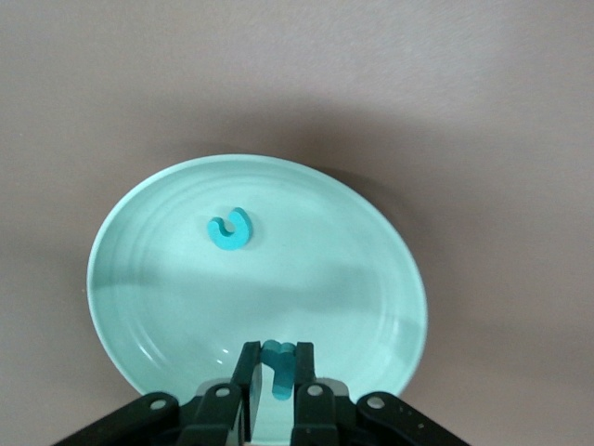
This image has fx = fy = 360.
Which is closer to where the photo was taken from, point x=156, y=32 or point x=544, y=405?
point x=156, y=32

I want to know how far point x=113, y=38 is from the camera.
18.4 cm

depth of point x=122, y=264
21.5 cm

